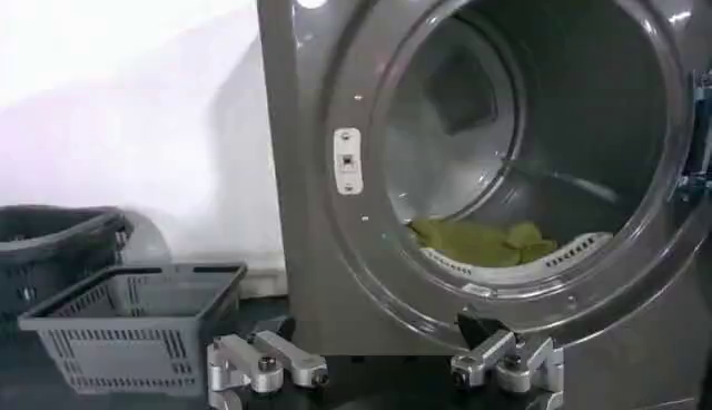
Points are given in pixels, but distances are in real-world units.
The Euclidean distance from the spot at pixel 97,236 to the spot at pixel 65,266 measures seven centimetres.
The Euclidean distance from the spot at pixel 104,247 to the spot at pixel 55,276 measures nine centimetres.
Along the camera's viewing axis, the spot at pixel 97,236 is sixty-six centimetres out.
